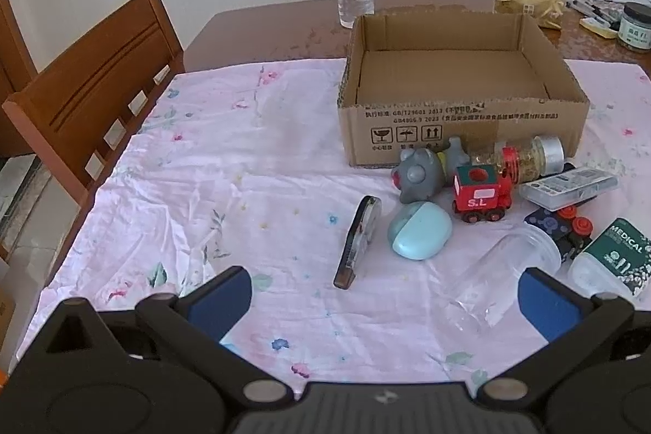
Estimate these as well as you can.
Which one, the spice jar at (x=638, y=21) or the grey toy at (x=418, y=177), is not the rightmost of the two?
the grey toy

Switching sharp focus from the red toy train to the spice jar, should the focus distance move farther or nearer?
farther

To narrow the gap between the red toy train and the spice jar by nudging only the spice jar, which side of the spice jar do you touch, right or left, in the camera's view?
right

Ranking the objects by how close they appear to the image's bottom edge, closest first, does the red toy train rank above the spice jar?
yes

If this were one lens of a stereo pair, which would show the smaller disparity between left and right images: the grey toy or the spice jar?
the spice jar

